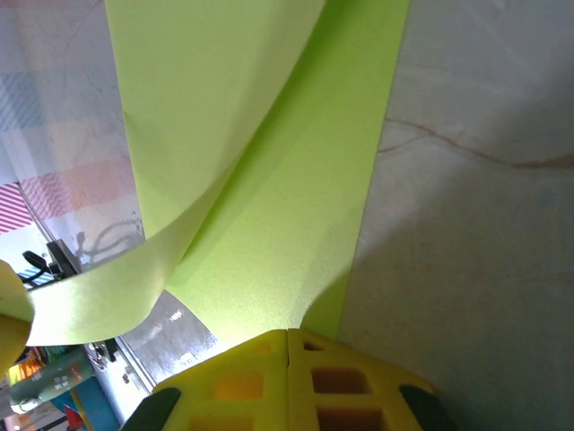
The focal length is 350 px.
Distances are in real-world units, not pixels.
How far are the spot at pixel <195, 241> and the spot at pixel <79, 406> from each other? Reply in plain English.
I get 84.3 centimeters.
How far back from the lens is the spot at pixel <460, 211>? Reply in plain English.
The spot at pixel <460, 211> sits about 4.9 centimeters away.
How far is the spot at pixel <169, 240> from where the picture was taken? Reply in plain English.
Its depth is about 10.3 centimeters.
Is the spot at pixel <79, 406> nearer the camera than the spot at pixel <49, 202>, or is it the reverse? Reply in plain English.
Going with the spot at pixel <49, 202>.
Camera-to-spot at pixel <499, 360> range? Reply in plain English.
That's 5.2 centimeters.
